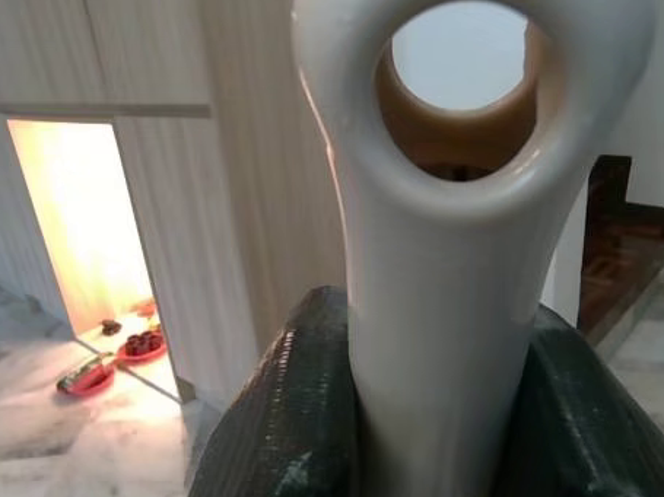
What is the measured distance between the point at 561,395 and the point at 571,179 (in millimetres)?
25

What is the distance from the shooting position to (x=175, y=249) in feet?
4.030

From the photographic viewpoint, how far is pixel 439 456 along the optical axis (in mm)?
68

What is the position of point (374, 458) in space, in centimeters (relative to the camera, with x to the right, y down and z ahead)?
(0.5, 2.6, 7.2)

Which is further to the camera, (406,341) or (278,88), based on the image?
(278,88)

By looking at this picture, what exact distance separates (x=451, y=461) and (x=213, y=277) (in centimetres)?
112.1

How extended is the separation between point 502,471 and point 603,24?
2.22 inches

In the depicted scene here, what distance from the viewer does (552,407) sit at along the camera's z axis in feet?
0.218

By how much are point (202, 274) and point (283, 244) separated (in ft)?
0.607

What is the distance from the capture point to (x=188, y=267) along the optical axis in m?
1.215

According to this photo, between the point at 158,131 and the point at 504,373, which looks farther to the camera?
the point at 158,131

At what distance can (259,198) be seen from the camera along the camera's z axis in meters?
1.071

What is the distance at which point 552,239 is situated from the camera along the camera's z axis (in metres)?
0.059

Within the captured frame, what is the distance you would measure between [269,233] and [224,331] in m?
0.244

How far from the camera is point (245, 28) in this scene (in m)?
0.995

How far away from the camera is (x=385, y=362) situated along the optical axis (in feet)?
0.209

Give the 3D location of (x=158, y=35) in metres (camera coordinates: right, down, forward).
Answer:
(-0.287, -0.354, 1.023)

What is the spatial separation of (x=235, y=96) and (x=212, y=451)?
0.984 metres

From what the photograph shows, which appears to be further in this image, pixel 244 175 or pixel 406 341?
pixel 244 175

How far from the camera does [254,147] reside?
1048 millimetres

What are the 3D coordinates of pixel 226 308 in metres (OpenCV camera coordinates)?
(-0.202, 0.117, 1.167)
